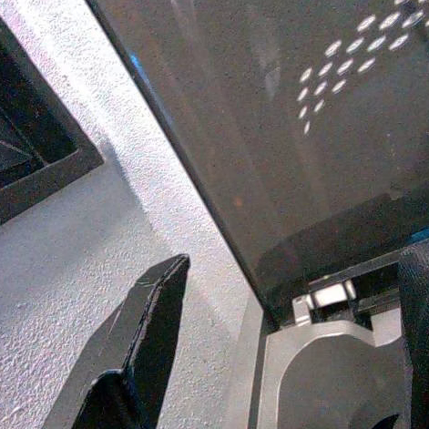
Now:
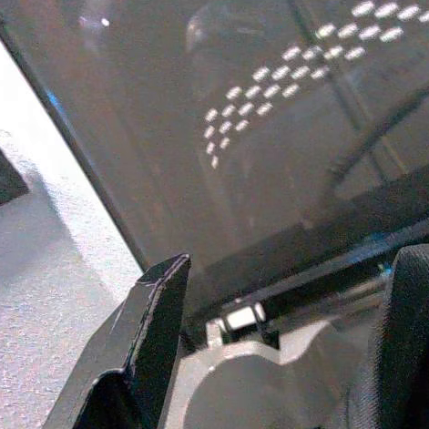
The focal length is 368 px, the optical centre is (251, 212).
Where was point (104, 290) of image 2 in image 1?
hidden
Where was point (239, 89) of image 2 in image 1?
[340, 45]
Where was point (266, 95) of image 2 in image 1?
[370, 50]
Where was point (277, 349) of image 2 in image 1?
[370, 330]
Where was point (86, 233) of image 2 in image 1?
[156, 204]
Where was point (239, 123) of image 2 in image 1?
[336, 83]
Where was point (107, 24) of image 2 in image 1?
out of view
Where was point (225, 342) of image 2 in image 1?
[314, 321]
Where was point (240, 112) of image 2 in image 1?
[339, 71]
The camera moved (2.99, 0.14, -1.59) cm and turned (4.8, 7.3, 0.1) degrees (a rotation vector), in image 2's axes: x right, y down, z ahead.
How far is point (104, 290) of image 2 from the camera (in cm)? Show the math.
In image 1: hidden, so can't triangulate
Estimated depth ≈ 46.3 cm
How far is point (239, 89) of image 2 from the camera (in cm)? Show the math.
In image 1: (340, 45)
Lens distortion: small
Corrected for the turn = (340, 45) rotated by (-4.8, -7.3, -0.1) degrees = (289, 84)
Disparity in x = 289 - 239 = 50 px
Pixels from centre = 289 - 251 = 38 px
Depth = (focal length * move right - pixels from centre * move ahead) / disparity = (368 * 2.99 - 38 * (-1.59)) / 50 = (1100.32 - (-60.42)) / 50 = 1160.74 / 50 = 23.2 cm
